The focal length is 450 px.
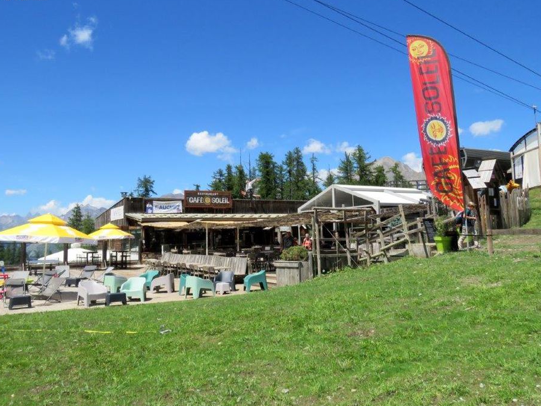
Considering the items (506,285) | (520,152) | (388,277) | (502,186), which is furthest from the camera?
(520,152)

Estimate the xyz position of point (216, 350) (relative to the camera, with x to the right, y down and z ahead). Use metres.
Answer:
(-0.66, 1.83, 5.58)

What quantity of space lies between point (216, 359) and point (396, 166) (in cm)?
6130

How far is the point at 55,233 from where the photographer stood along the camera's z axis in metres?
16.0

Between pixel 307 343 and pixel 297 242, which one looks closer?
pixel 307 343

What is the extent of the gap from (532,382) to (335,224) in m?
18.1

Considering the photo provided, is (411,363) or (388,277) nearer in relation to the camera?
(411,363)

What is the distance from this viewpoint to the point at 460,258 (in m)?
10.4

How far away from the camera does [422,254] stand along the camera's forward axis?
12625mm

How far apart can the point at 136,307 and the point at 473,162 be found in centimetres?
2386

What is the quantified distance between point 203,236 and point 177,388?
27.2 meters

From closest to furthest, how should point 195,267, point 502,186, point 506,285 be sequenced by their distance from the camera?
point 506,285
point 195,267
point 502,186

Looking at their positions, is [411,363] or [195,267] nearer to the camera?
[411,363]

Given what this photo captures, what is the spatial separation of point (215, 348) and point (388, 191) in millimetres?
21358

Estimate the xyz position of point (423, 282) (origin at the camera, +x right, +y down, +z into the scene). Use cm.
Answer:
(277, 144, 822)

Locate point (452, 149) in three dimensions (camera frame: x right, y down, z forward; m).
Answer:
(4.35, -1.28, 10.78)

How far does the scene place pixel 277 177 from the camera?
58.2 metres

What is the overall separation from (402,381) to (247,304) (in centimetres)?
487

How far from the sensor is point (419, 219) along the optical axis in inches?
502

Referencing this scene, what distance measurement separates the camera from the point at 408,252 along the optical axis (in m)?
13.8

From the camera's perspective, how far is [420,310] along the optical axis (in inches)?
247

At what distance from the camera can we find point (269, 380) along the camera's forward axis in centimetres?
448

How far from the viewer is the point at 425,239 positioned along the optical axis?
13563 mm
